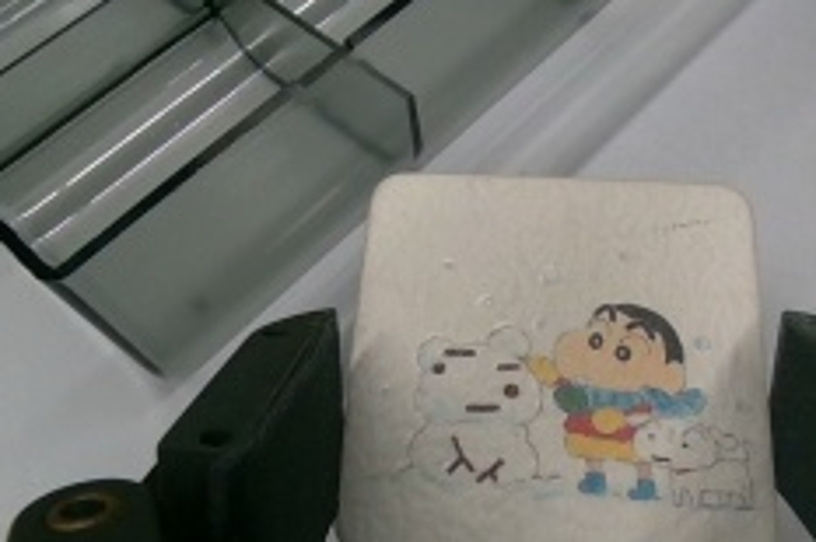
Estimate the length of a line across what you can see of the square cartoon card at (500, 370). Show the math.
Physical span ≈ 5.2 cm
Edges: (353, 365), (766, 381)
Span in pixels = √((766 − 353)² + (381 − 365)²) = 413 px
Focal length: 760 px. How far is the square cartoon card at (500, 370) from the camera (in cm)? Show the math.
Depth = focal length × physical span ÷ span in pixels = 760 × 5.2 ÷ 413 = 9.6 cm
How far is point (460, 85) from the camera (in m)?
0.143
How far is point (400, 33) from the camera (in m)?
0.114
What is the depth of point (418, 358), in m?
0.096
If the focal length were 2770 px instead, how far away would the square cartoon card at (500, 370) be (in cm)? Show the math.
Depth = focal length × physical span ÷ span in pixels = 2770 × 5.2 ÷ 413 = 34.9 cm
